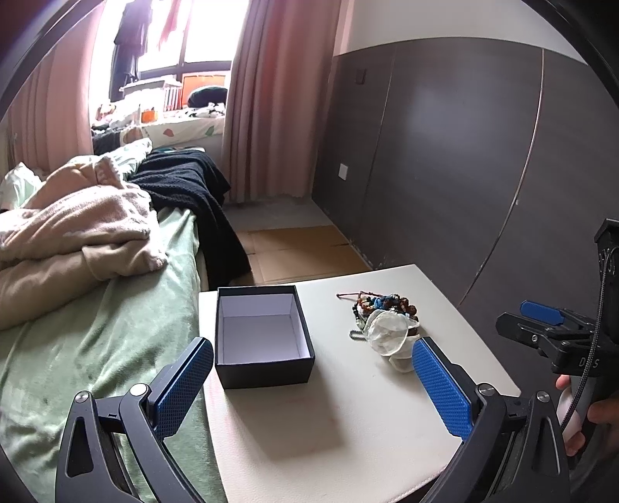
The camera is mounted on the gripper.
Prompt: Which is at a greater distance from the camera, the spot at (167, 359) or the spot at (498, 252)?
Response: The spot at (498, 252).

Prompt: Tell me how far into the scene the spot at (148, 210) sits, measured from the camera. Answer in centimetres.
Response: 44.5 centimetres.

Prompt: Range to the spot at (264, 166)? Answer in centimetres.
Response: 149.6 centimetres.

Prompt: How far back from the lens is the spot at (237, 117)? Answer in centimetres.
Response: 119.5 centimetres.

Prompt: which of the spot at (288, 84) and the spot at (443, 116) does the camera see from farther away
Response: The spot at (288, 84).

